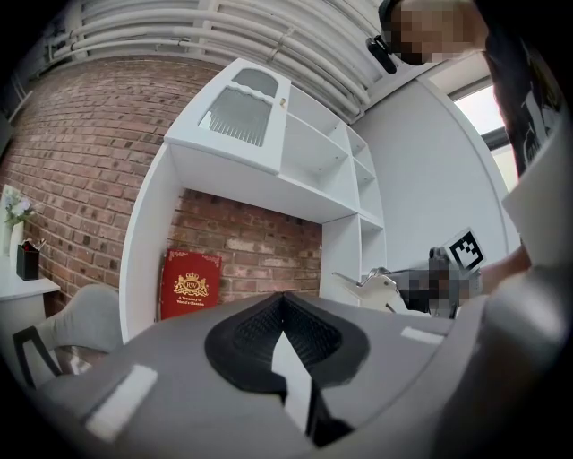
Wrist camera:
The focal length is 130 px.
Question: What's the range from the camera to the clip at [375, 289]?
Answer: 20.8 centimeters

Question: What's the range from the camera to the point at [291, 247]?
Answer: 71.5 centimeters

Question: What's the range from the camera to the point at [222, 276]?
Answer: 52.1 centimeters

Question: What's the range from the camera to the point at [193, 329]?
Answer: 4.6 centimeters

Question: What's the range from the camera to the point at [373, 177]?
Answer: 76.9 centimeters

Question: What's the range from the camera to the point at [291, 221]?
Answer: 74.4 centimeters

